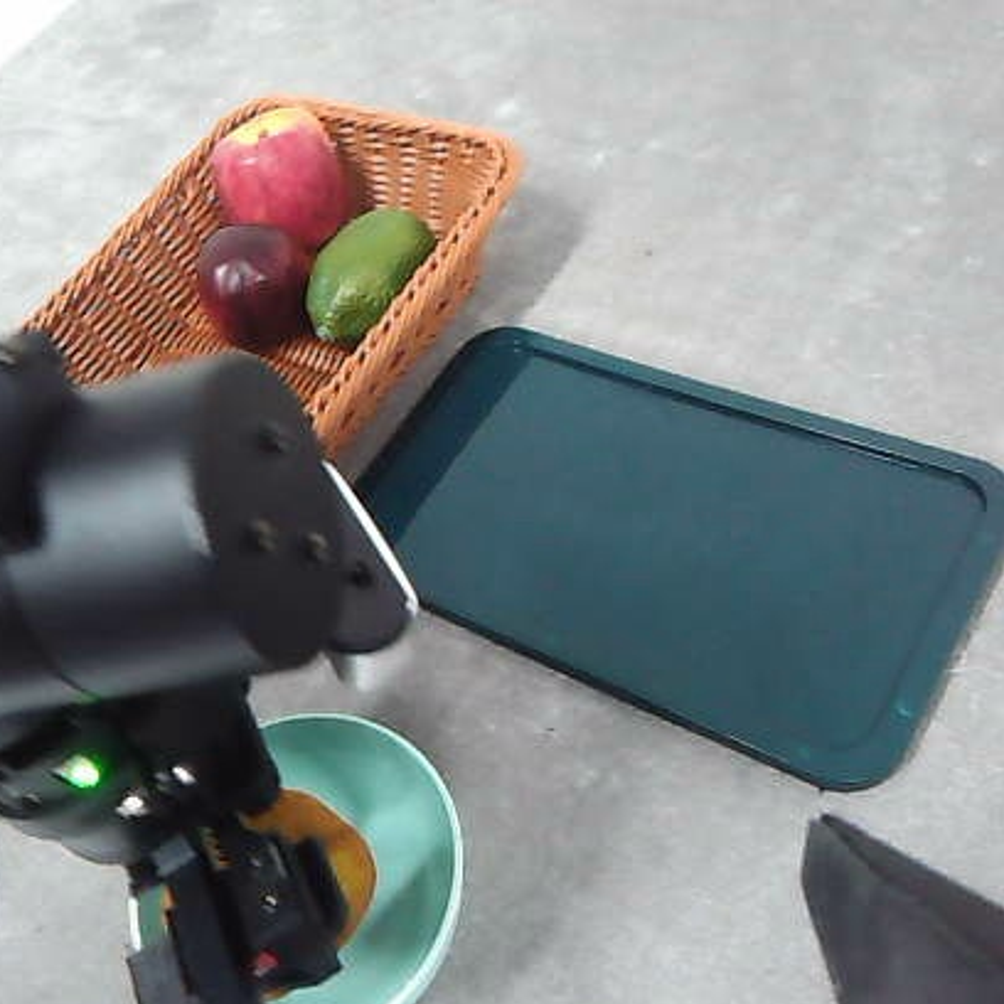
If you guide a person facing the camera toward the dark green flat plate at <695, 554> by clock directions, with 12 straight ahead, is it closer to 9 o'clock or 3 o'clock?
9 o'clock.
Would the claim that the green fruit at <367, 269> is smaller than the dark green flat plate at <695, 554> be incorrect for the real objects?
No.
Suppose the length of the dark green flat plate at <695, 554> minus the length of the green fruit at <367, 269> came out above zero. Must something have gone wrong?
No.
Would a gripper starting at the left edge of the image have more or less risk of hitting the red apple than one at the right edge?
More.
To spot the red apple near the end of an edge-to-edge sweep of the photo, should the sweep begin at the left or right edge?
Right.
